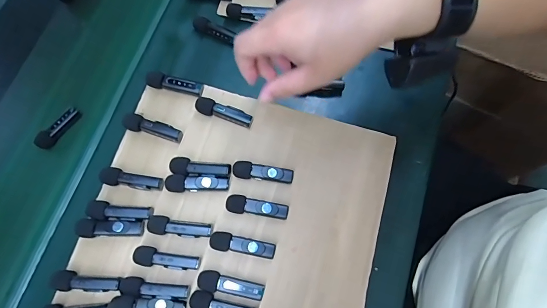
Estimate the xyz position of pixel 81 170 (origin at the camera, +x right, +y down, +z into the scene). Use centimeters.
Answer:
(-24.9, 2.2, 44.3)

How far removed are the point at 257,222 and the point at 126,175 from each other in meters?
0.146

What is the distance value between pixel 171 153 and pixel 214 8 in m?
0.234

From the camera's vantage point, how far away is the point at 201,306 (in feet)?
1.068

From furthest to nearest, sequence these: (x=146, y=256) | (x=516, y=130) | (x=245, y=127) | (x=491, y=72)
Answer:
1. (x=516, y=130)
2. (x=491, y=72)
3. (x=245, y=127)
4. (x=146, y=256)

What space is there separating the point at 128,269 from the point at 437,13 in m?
0.364

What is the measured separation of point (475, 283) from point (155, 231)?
365 mm

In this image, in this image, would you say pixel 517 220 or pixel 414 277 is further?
pixel 414 277

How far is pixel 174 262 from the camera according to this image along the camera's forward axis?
33.7cm

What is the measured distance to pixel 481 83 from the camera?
59.7cm

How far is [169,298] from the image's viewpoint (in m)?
0.327

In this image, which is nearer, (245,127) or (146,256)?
(146,256)

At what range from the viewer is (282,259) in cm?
34.8

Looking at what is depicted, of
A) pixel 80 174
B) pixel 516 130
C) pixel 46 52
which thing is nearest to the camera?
pixel 80 174

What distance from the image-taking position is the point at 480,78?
0.588 m

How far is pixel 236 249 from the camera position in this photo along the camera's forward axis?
1.124ft

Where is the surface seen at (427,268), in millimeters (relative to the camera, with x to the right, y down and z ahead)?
(207, 154, 459)

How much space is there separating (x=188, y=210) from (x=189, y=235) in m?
0.029

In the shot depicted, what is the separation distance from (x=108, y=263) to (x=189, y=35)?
309 mm

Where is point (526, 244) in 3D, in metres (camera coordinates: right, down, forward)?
(0.202, 0.072, 0.272)

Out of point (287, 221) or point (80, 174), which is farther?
point (80, 174)

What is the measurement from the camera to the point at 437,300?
0.418 m

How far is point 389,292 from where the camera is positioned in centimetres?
38.4
